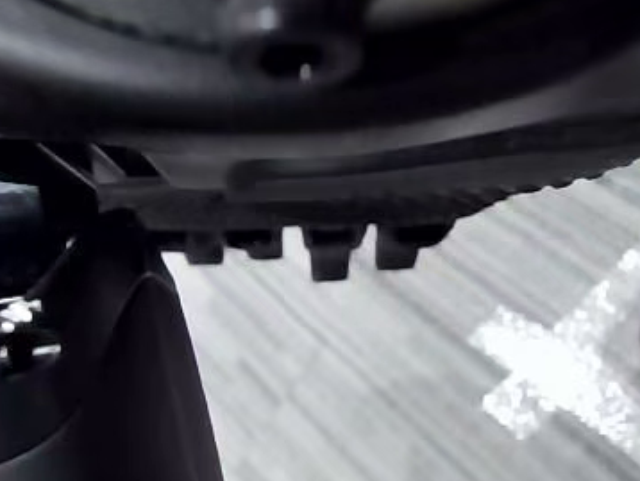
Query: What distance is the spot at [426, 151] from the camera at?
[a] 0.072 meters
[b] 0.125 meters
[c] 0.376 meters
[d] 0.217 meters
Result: a
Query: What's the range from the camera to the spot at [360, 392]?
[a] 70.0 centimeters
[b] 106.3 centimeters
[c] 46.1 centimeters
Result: a
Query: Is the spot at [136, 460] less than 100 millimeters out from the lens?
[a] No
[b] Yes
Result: b
